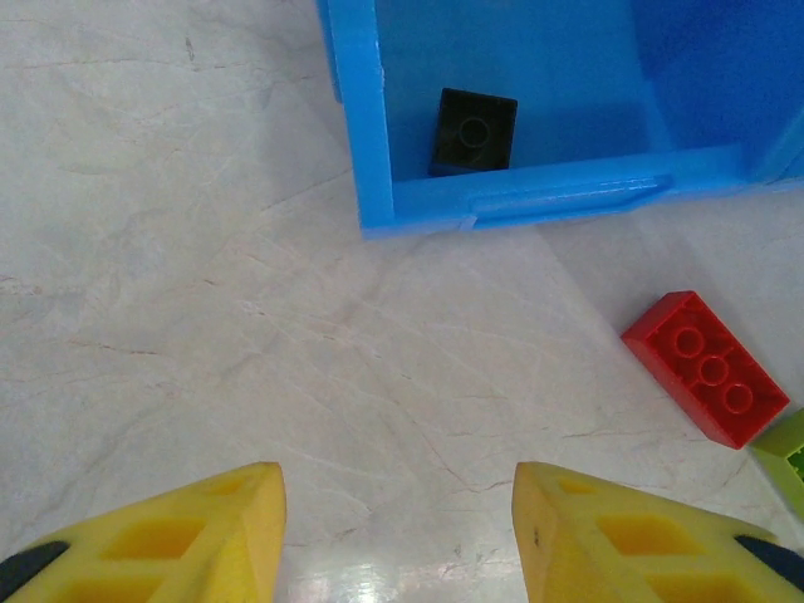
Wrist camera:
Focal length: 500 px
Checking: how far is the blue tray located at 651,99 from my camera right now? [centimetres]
23 cm

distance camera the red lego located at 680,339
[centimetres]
21 cm

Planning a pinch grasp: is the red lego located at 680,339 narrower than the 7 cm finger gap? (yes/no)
yes

